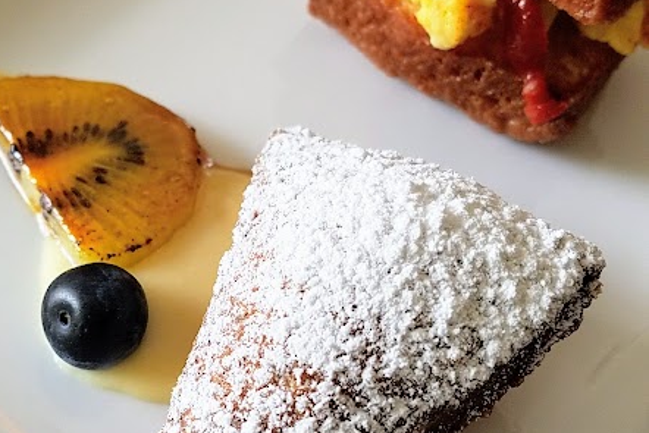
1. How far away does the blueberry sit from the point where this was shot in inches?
roughly 9.1 in
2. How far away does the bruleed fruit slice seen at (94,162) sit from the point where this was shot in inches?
roughly 10.1 in
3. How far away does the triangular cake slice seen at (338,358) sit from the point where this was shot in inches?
roughly 8.5 in
